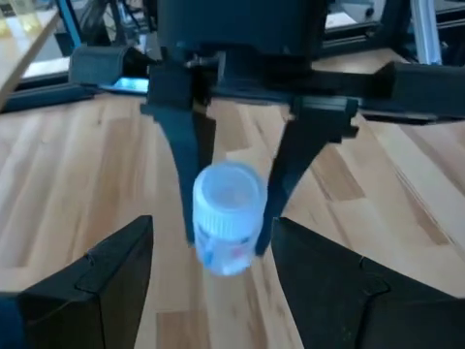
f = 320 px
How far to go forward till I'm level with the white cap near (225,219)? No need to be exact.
approximately 2 centimetres
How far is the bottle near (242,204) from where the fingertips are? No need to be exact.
approximately 3 centimetres
